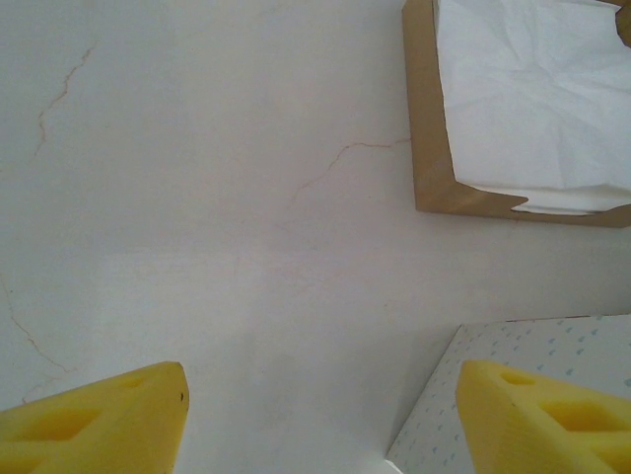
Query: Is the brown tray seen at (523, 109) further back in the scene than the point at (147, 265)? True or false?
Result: true
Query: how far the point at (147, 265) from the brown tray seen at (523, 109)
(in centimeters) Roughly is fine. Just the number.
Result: 31
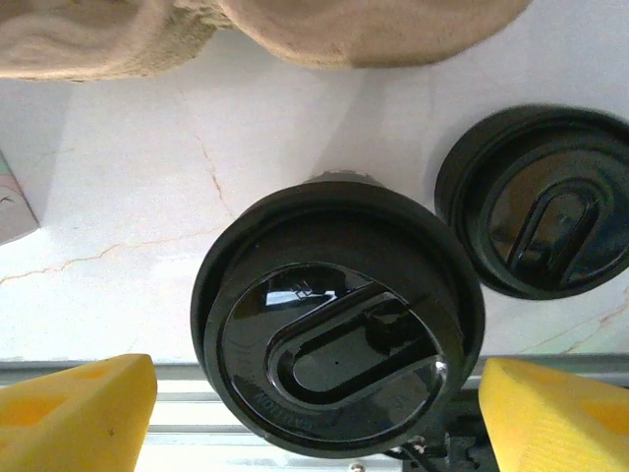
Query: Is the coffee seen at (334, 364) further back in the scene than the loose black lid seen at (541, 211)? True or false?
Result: false
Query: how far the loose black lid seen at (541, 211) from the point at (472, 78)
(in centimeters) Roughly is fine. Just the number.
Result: 7
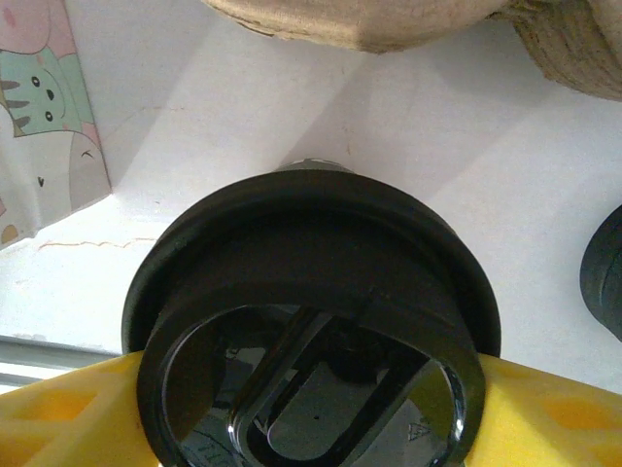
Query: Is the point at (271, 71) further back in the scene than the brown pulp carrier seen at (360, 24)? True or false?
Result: true
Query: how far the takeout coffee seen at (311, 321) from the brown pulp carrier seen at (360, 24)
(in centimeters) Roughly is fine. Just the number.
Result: 7
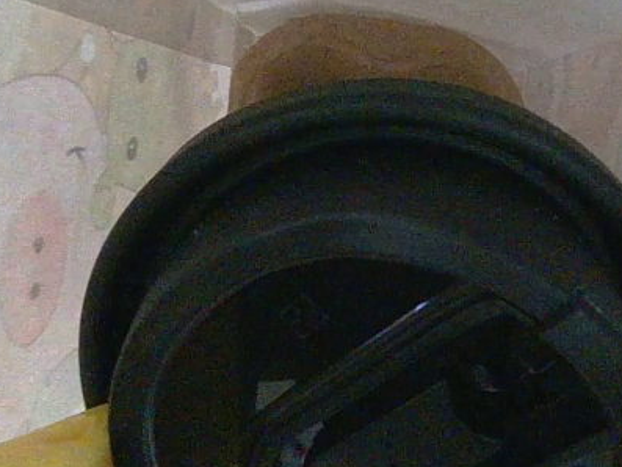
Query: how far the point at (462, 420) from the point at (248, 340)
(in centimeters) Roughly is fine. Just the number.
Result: 3
